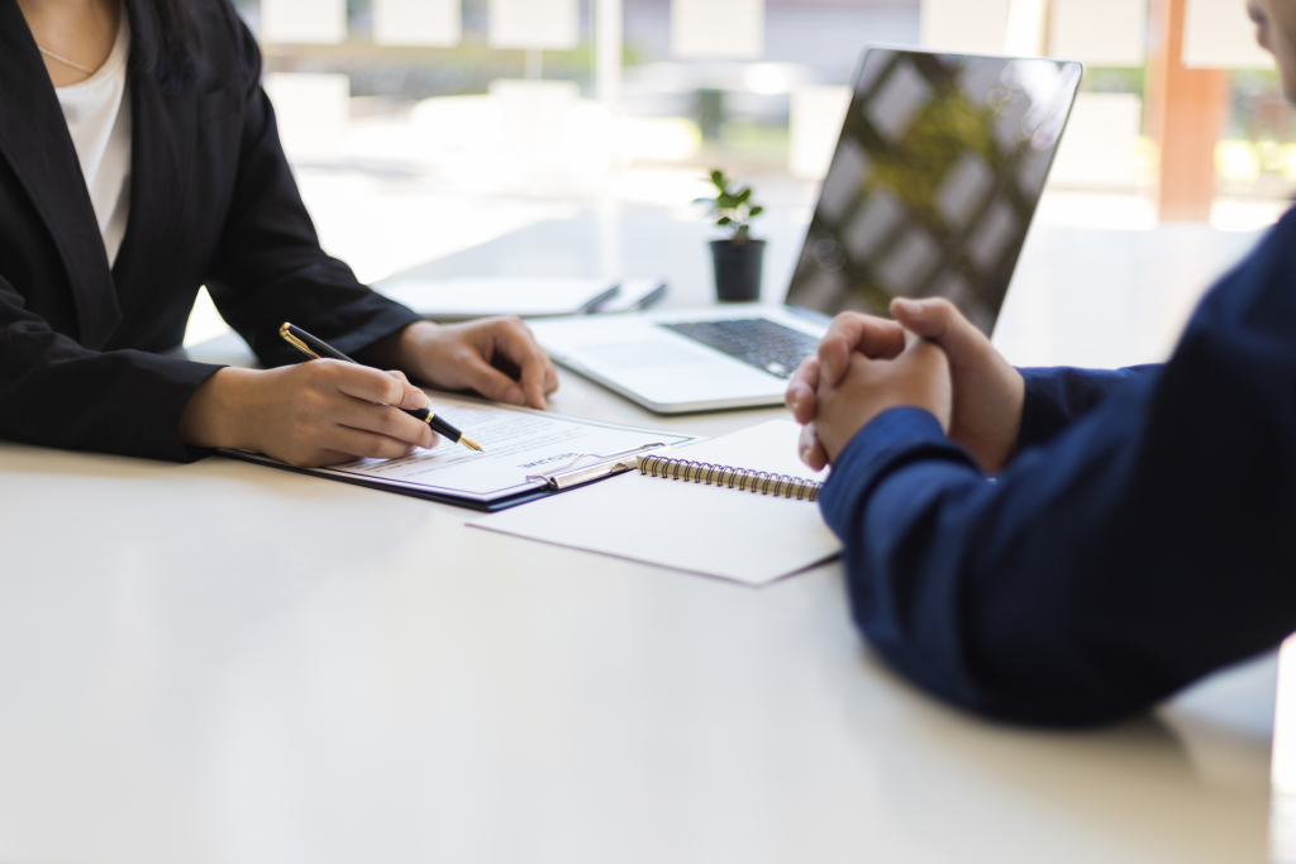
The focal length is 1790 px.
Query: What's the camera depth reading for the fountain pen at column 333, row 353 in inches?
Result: It's roughly 41.3 inches from the lens.
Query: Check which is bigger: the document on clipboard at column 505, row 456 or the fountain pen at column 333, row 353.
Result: The document on clipboard is physically larger.
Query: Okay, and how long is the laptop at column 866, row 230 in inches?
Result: I'd guess 15.8 inches.
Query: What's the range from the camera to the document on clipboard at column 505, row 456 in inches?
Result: Close to 39.3 inches.
